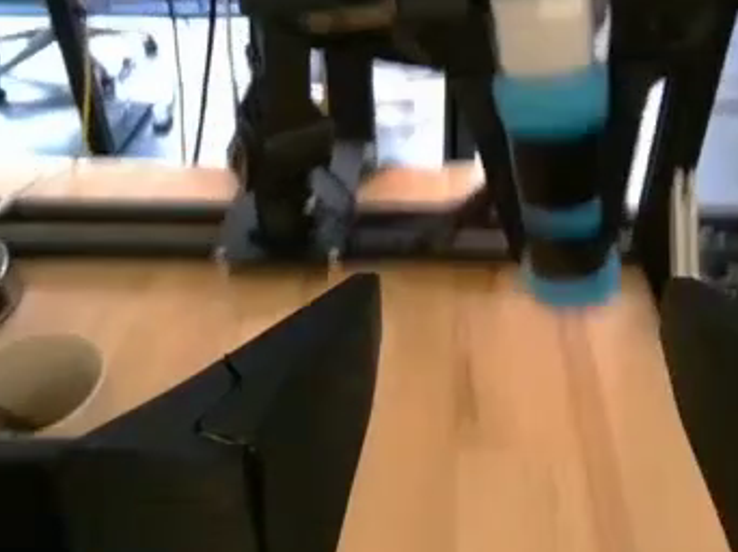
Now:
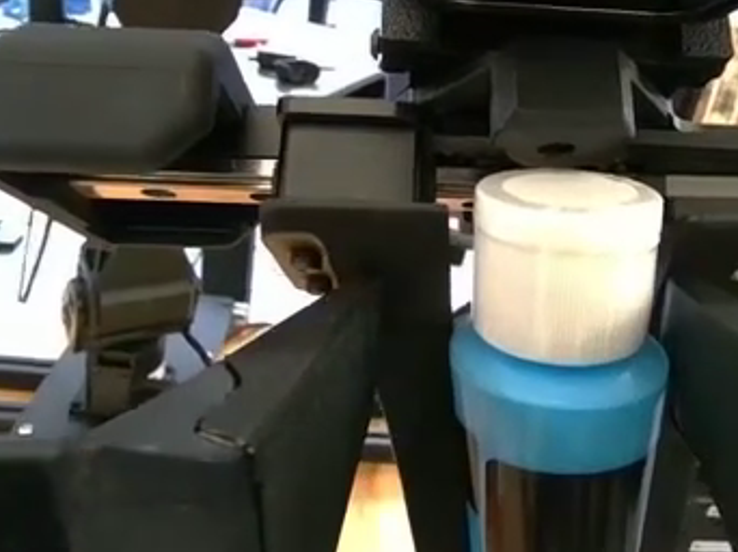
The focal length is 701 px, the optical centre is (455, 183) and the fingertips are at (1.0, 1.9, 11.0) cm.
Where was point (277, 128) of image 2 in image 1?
out of view
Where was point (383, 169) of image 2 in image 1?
out of view
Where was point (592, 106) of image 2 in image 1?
out of view
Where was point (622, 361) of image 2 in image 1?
[578, 75]
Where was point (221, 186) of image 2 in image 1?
[371, 8]
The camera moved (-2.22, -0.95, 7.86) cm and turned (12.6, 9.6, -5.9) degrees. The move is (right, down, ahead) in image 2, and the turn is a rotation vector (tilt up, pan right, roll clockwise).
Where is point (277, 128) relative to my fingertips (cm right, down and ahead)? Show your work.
In image 1: out of view, so can't triangulate
Depth ≈ 11.8 cm
Right of the camera = (x - centre x) * depth / focal length = (277 - 455) * 11.8 / 701 = -3.0 cm
Down from the camera = (y - centre y) * depth / focal length = (128 - 183) * 11.8 / 701 = -0.9 cm
Offset = (right, down, depth) - fingertips = (-3.0, -0.9, 11.8) - (1.0, 1.9, 11.0) = (-4.0, -2.8, 0.8) cm
Between the fingers? no
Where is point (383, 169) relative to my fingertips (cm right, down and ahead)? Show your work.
In image 1: out of view, so can't triangulate
Depth ≈ 10.7 cm
Right of the camera = (x - centre x) * depth / focal length = (383 - 455) * 10.7 / 701 = -1.1 cm
Down from the camera = (y - centre y) * depth / focal length = (169 - 183) * 10.7 / 701 = -0.2 cm
Offset = (right, down, depth) - fingertips = (-1.1, -0.2, 10.7) - (1.0, 1.9, 11.0) = (-2.1, -2.1, -0.3) cm
Between the fingers? no
